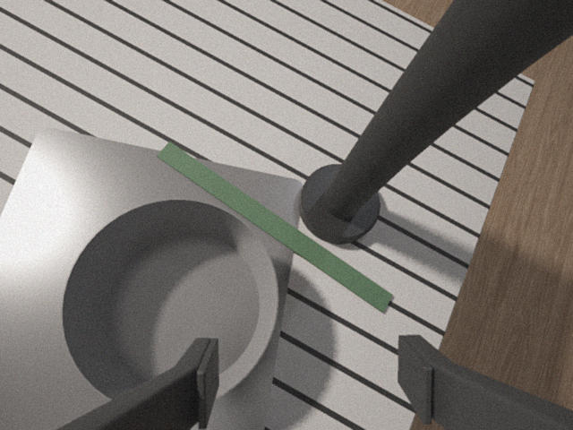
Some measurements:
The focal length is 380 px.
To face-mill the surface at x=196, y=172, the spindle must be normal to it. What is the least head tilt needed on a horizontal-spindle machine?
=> ~90°
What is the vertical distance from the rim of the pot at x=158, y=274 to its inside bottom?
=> ~7.8 cm
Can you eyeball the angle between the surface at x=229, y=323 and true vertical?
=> ~90°
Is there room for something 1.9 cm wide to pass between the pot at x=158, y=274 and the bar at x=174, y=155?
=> yes
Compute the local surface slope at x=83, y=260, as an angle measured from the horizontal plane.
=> ~86°
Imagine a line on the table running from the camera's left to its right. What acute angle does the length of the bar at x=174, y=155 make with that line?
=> ~34°
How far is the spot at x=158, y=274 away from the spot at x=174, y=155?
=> ~13.3 cm
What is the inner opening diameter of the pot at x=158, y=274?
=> ~16.6 cm
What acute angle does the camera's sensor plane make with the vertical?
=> ~70°
